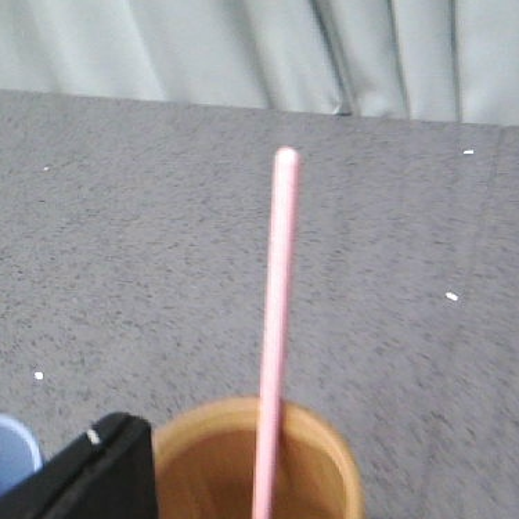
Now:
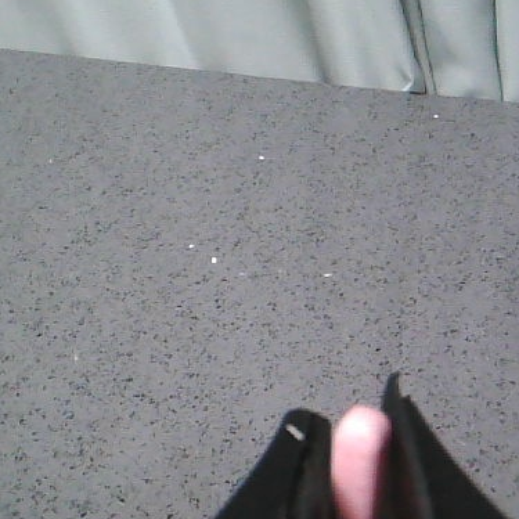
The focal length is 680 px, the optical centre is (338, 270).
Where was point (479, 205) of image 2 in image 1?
[389, 189]
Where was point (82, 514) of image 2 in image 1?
[85, 399]
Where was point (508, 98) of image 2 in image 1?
[414, 117]
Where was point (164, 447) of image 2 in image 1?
[147, 354]
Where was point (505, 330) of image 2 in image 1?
[405, 268]
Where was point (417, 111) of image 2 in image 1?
[344, 127]
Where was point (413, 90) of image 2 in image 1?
[341, 112]
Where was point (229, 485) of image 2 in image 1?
[198, 374]
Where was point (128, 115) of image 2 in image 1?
[109, 135]
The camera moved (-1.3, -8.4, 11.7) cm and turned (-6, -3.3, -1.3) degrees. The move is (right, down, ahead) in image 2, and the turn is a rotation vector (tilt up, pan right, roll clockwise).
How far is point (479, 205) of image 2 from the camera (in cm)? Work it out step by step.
Match in image 1: (389, 189)
Lens distortion: small
Without the rotation = (389, 189) rotated by (6, 3.3, 1.3) degrees = (433, 117)
Shift in y = 117 − 205 = -88 px
Pixels from centre = 117 − 270 = -153 px
Depth = (focal length × move down − pixels from centre × move ahead) / shift = (680 × (-8.4) − (-153) × 11.7) / (-88) = (-5712 − (-1790.1)) / (-88) = -3921.9 / (-88) = 44.6 cm
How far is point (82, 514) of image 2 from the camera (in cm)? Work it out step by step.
Match in image 1: (85, 399)
Lens distortion: small
Without the rotation = (85, 399) rotated by (6, 3.3, 1.3) degrees = (130, 320)
Shift in y = 320 − 514 = -194 px
Pixels from centre = 320 − 270 = 50 px
Depth = (focal length × move down − pixels from centre × move ahead) / shift = (680 × (-8.4) − 50 × 11.7) / (-194) = (-5712 − 585) / (-194) = -6297 / (-194) = 32.5 cm
